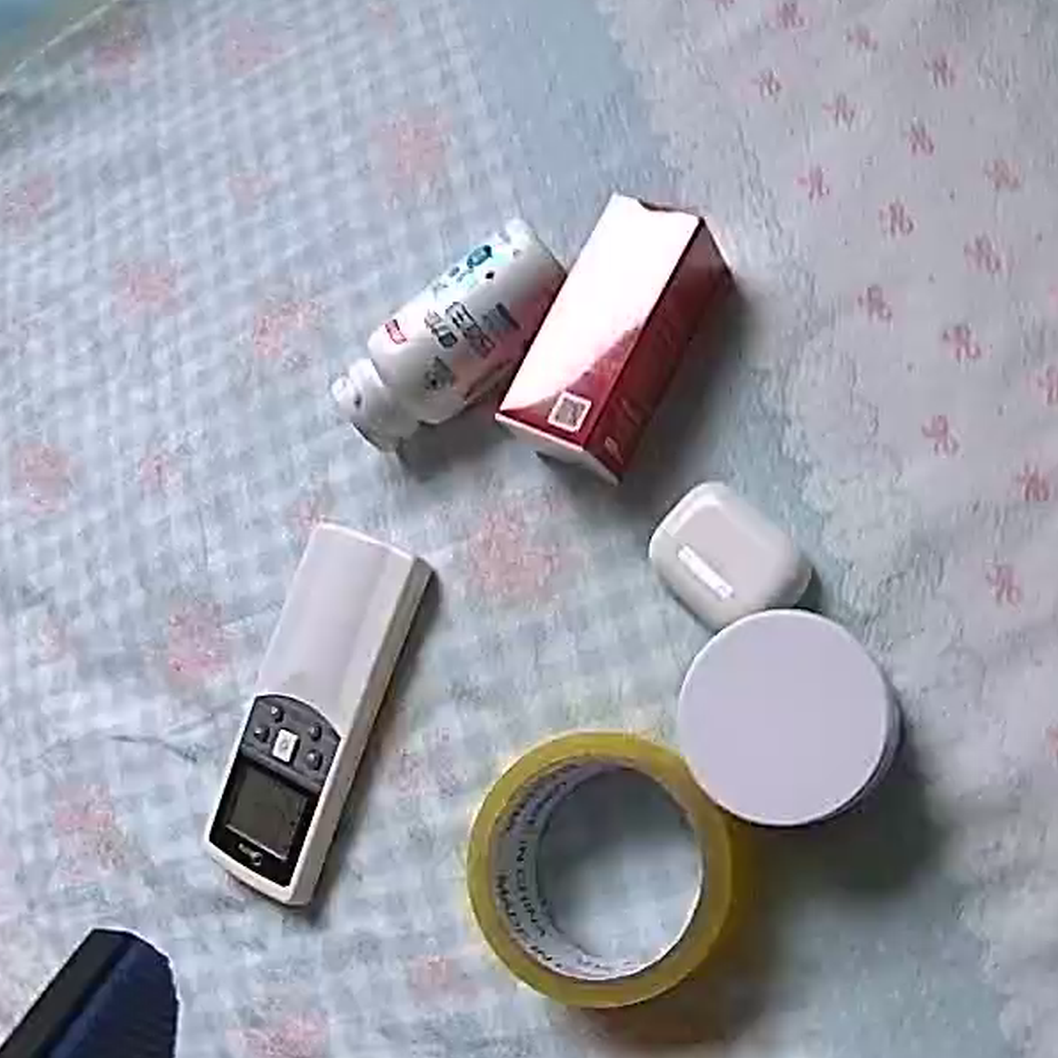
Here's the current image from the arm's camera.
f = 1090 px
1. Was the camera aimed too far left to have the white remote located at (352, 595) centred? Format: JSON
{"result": "no"}
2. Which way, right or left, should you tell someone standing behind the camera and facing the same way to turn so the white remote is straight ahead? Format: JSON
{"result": "left"}
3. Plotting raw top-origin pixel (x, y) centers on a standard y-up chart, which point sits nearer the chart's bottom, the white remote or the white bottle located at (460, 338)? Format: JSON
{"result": "the white bottle"}
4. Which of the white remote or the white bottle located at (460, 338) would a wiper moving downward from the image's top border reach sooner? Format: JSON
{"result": "the white bottle"}
